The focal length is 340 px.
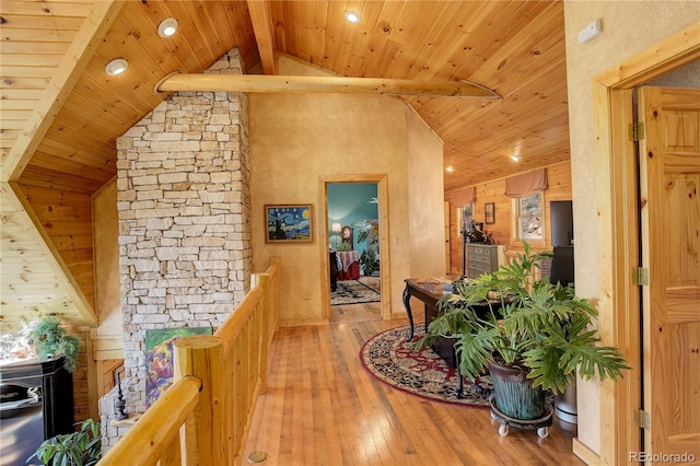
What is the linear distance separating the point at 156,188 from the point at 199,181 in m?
0.49

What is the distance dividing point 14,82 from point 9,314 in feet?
11.1

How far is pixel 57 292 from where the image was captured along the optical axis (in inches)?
166

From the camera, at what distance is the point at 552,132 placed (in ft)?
13.8

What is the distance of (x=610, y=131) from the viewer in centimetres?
169

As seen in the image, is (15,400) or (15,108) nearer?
(15,108)

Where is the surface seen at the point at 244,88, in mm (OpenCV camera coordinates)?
(-1097, -1507, 3492)

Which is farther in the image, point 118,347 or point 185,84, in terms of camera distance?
point 118,347

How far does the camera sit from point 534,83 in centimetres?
329

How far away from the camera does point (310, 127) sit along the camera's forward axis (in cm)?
469

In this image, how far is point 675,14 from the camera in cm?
141

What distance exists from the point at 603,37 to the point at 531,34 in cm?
117

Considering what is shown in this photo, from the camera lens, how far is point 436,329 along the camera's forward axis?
2.24 meters

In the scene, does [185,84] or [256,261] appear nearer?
[185,84]

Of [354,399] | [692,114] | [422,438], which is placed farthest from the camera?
[354,399]

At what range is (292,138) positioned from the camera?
4672 millimetres

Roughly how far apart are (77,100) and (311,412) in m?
3.27

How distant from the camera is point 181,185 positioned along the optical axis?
399 centimetres

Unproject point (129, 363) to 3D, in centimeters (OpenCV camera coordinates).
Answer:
(-260, 154, 396)

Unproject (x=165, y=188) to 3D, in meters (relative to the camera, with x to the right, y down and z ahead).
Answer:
(-2.18, -0.52, 3.97)

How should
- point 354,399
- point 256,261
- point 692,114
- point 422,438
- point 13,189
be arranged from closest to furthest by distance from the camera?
1. point 692,114
2. point 422,438
3. point 354,399
4. point 13,189
5. point 256,261

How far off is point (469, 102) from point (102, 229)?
5.10 m

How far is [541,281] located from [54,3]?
3.70 metres
